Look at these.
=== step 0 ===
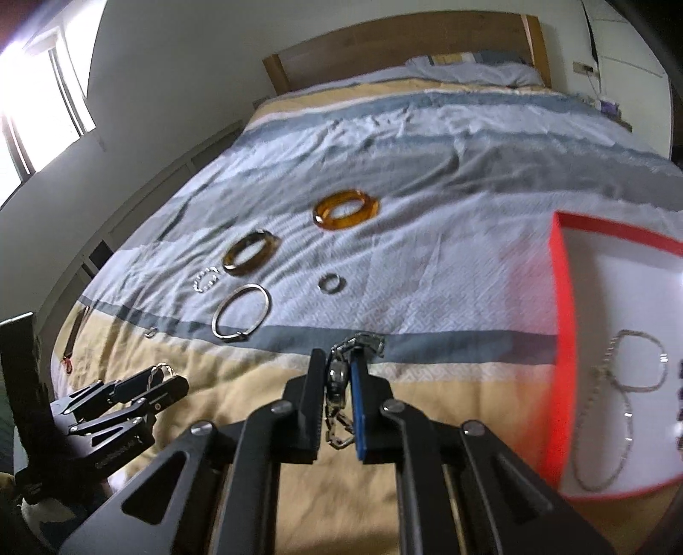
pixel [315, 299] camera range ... 8.9 inches.
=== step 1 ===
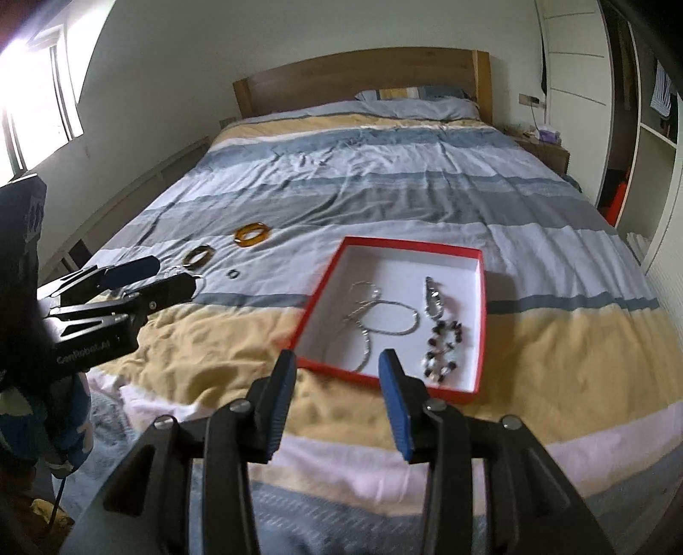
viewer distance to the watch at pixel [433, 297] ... 13.0 inches.
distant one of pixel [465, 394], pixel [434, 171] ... Pixel [434, 171].
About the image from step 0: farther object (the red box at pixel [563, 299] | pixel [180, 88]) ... Pixel [180, 88].
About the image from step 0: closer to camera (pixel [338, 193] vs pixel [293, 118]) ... Pixel [338, 193].
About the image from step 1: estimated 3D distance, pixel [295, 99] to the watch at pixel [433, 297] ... 73.7 inches.
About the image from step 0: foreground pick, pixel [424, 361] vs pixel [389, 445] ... Pixel [389, 445].
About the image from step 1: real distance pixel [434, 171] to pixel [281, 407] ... 27.6 inches.
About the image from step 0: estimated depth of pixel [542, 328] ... 5.5 inches.
